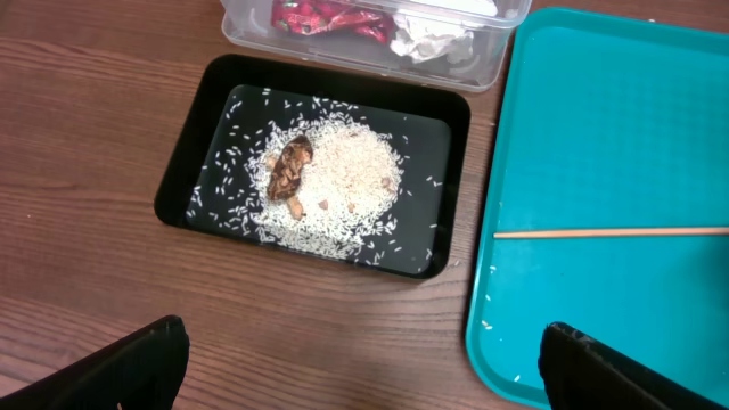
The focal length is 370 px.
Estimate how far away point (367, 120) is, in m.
0.39
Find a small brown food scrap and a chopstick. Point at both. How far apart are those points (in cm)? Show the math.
Small brown food scrap: pixel (297, 154), depth ≈ 36.7 cm
Chopstick: pixel (631, 231), depth ≈ 35.2 cm
Offset across the image ≈ 33.1 cm
Depth offset = 36.7 - 35.2 = 1.5 cm
Total distance = sqrt(offset across the image^2 + depth offset^2) = sqrt(33.1^2 + 1.5^2) = 33.1 cm
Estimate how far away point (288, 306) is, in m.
0.34
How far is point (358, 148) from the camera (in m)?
0.38
